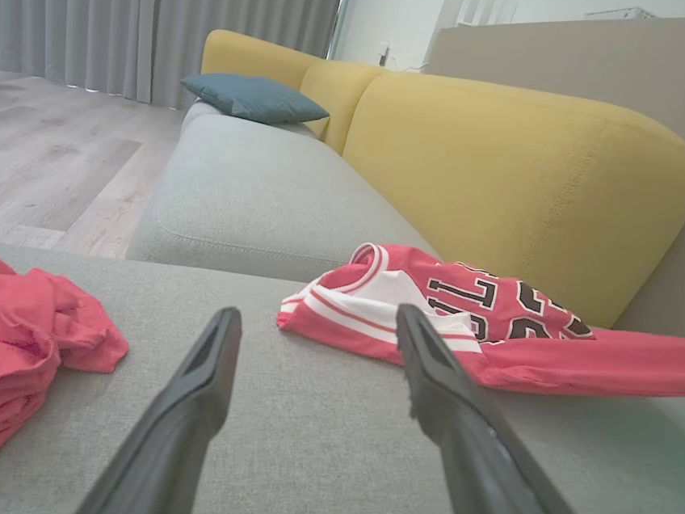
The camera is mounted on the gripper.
Point (x=250, y=2) appears at a camera distance of 3175 mm.
Looking at point (x=238, y=23) and point (x=471, y=164), the one further back is point (x=238, y=23).
The estimated depth of point (x=666, y=307) from the camera is 745 mm.
In camera coordinates, point (x=409, y=326) has a depth of 94 mm.
